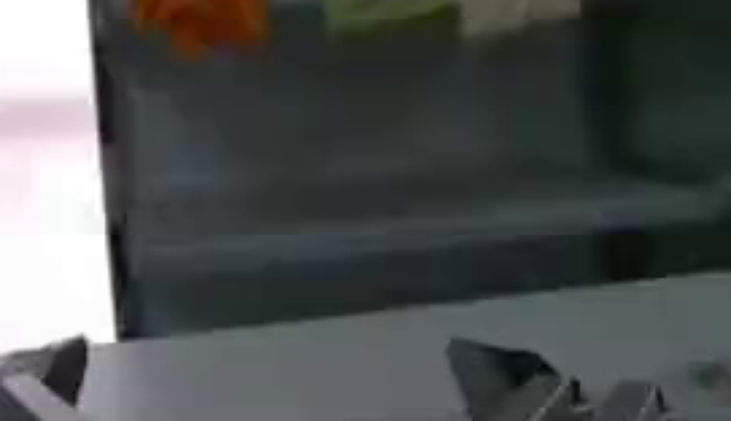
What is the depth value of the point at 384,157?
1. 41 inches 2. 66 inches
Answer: 2.
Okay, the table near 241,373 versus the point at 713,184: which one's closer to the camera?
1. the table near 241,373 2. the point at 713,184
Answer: 1.
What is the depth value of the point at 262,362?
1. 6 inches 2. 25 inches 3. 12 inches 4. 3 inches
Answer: 2.
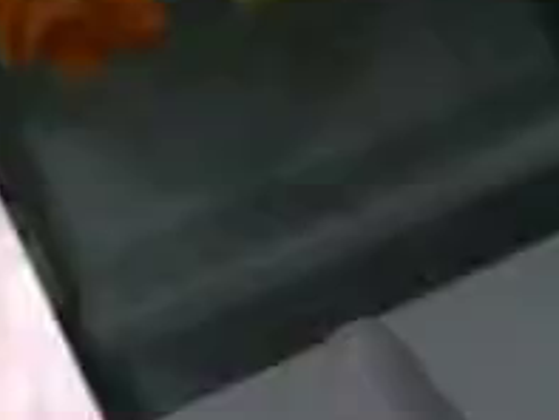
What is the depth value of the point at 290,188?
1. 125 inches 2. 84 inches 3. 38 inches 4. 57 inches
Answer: 4.
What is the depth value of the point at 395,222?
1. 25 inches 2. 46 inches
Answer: 2.
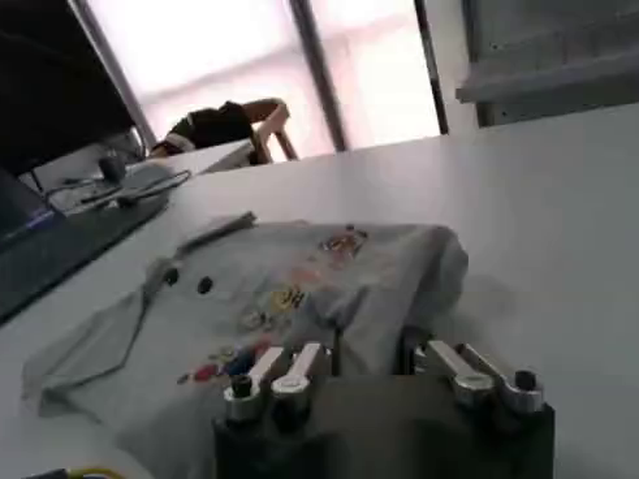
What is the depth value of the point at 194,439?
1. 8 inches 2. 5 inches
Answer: 1.
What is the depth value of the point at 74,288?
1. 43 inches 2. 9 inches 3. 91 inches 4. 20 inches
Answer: 4.
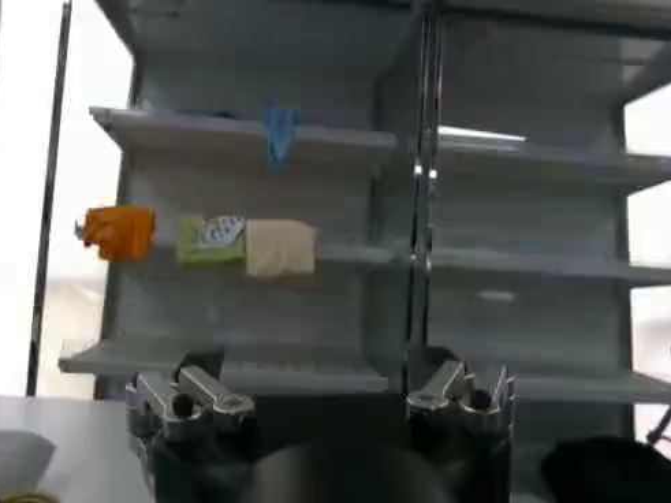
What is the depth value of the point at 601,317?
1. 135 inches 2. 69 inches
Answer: 2.
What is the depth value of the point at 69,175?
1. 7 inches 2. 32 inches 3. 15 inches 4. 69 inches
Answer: 4.
